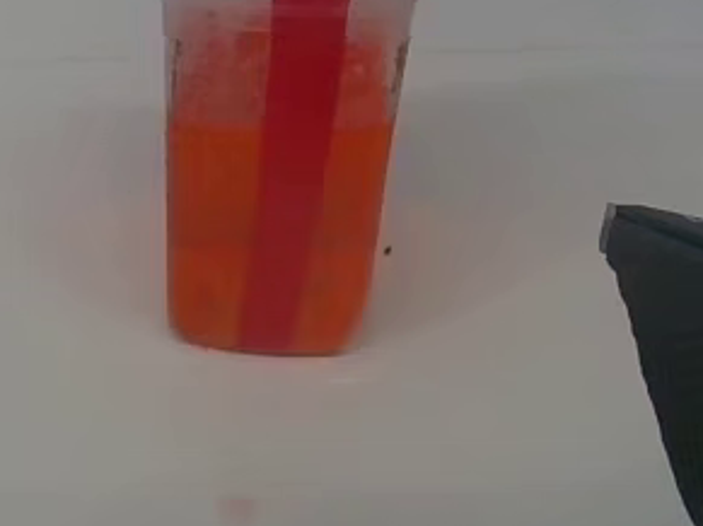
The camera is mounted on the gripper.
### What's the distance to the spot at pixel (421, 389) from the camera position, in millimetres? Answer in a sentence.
Measured from the camera, the spot at pixel (421, 389) is 209 millimeters away.

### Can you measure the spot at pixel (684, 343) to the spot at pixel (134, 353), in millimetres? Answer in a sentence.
Between the spot at pixel (684, 343) and the spot at pixel (134, 353), the distance is 137 millimeters.

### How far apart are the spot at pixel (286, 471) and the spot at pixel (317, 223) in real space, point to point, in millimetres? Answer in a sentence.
From the spot at pixel (286, 471) to the spot at pixel (317, 223) it is 48 millimeters.

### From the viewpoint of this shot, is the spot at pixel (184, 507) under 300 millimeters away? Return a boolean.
True

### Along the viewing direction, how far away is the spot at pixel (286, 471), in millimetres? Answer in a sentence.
The depth of the spot at pixel (286, 471) is 190 millimeters.

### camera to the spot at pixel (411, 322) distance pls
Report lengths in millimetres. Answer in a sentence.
The picture puts the spot at pixel (411, 322) at a depth of 223 millimeters.

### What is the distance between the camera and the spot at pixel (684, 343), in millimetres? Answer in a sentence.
The depth of the spot at pixel (684, 343) is 95 millimeters.

